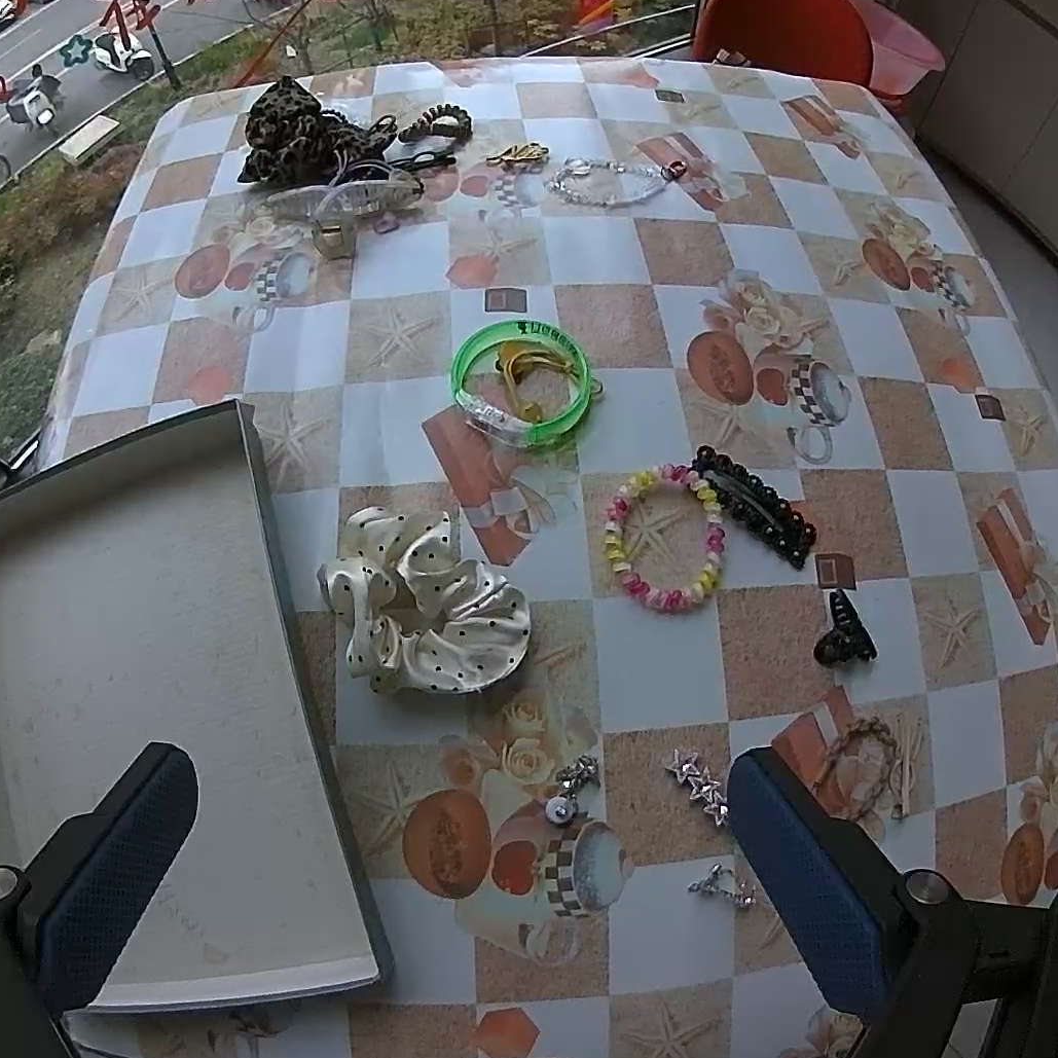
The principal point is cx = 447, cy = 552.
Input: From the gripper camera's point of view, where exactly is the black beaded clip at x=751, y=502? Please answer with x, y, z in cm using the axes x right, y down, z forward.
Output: 15.5, -3.4, 31.1
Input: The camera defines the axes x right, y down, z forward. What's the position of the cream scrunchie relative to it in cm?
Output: -1.2, 2.6, 29.5
